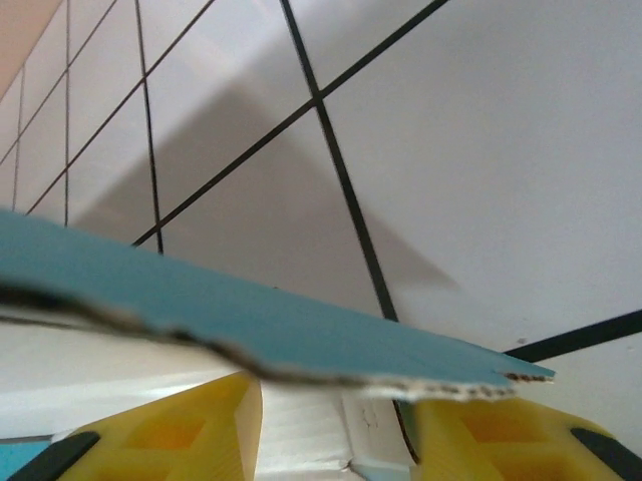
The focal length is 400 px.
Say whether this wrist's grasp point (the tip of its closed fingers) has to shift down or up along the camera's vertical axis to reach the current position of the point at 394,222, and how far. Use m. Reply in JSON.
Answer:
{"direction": "up", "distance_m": 0.041}

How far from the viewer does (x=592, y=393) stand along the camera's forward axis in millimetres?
79

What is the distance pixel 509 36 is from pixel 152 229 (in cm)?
16.4

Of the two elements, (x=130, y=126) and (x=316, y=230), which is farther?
(x=130, y=126)

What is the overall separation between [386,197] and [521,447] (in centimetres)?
7.3

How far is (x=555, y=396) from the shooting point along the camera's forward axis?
0.082 metres

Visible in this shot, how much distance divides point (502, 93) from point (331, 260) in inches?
2.58

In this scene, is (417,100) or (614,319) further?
(417,100)

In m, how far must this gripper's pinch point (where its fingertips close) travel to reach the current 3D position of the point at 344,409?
0.024

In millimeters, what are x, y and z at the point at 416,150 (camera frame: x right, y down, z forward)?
(27, -27, 113)

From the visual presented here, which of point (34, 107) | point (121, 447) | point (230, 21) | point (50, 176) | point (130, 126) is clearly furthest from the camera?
point (34, 107)

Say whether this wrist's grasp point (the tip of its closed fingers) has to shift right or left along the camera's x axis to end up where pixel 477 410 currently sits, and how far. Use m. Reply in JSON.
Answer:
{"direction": "right", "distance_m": 0.026}

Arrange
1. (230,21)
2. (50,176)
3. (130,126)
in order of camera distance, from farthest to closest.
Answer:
(50,176), (130,126), (230,21)

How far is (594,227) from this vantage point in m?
0.084

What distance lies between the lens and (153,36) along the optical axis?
0.231 meters

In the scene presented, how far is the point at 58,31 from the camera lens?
0.349m

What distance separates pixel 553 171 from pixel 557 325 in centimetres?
3.5

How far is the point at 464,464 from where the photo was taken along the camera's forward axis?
55 mm

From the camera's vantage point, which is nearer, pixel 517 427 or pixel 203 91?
pixel 517 427

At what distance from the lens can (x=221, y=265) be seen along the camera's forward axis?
0.509ft

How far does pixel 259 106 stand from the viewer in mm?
160

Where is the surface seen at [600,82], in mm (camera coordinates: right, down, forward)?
(63, -36, 88)

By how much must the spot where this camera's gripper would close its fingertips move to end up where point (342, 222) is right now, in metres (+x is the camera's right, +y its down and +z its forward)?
(0.005, -0.041, 0.031)

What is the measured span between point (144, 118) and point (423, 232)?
0.180m

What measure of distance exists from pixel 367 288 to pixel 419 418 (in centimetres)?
4.4

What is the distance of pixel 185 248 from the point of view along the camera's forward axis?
172mm

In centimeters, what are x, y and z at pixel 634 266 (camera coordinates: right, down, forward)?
(6.3, 0.4, 7.8)
